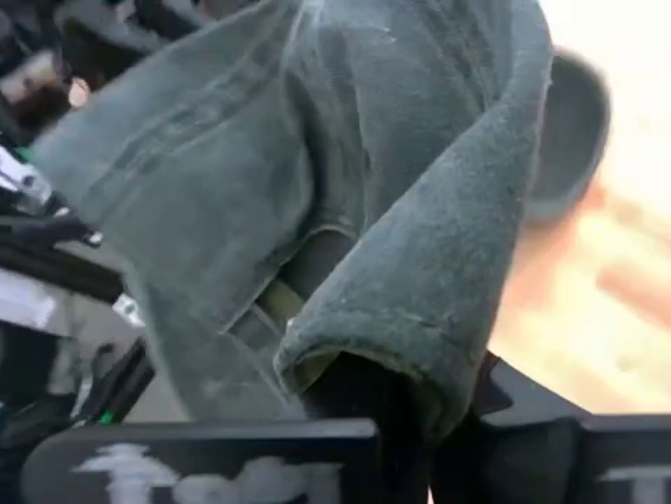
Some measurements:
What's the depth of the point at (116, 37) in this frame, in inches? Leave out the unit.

10.6

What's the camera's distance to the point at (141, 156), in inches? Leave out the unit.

6.1

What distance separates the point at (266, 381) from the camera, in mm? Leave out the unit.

160

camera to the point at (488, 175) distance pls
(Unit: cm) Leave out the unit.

8.4

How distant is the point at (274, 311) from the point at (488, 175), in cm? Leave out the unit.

9.5

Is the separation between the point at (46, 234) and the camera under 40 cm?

no

